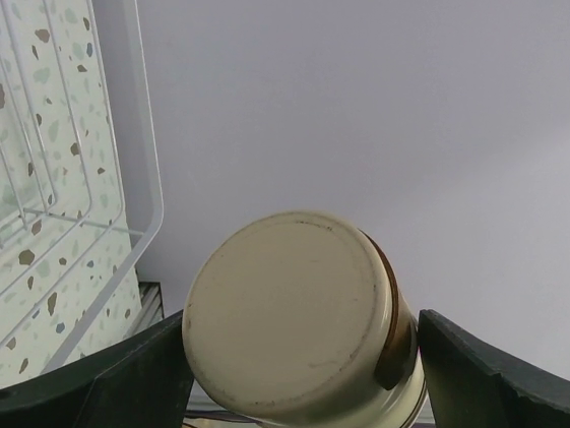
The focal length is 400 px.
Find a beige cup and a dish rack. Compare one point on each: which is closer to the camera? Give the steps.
Beige cup: at (299, 322), depth ≈ 10.9 cm
Dish rack: at (71, 246), depth ≈ 45.2 cm
Depths: 10.9 < 45.2
Closer: beige cup
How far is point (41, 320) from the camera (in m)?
0.41
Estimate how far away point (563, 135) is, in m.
0.58
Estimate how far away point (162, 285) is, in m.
0.73
